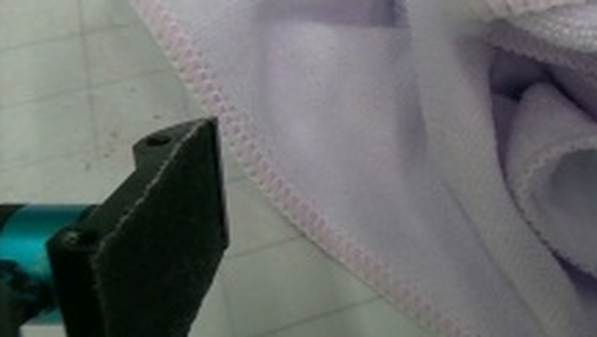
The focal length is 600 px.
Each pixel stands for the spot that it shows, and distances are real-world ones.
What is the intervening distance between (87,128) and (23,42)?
3.6 cm

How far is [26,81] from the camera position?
169 mm

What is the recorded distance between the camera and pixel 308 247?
143 millimetres

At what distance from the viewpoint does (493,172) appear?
0.13 m

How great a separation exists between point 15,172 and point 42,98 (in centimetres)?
2.2

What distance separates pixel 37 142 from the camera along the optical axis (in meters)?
0.16

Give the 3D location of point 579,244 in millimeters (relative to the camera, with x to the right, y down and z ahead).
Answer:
(66, 18, 134)

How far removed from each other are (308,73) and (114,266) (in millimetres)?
102

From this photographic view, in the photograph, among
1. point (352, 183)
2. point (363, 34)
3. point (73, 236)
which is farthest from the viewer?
point (363, 34)

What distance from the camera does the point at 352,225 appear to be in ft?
0.47

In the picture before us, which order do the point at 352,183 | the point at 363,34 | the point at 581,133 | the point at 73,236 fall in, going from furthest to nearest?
the point at 363,34 > the point at 352,183 > the point at 581,133 > the point at 73,236

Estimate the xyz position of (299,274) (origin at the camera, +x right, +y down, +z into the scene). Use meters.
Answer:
(0.001, 0.024, 0.140)

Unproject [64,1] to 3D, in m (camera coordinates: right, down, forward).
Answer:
(-0.067, -0.049, 0.182)

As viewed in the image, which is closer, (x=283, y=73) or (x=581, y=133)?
(x=581, y=133)

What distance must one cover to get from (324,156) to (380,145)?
0.047ft

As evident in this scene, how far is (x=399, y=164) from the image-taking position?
0.492 feet

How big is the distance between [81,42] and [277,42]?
54 millimetres

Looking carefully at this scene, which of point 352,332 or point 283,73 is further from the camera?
point 283,73

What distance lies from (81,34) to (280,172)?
0.237ft

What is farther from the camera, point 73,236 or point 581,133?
point 581,133

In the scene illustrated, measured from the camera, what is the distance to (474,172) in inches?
5.22

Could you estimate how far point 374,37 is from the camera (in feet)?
0.55

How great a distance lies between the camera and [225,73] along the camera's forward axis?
158 millimetres
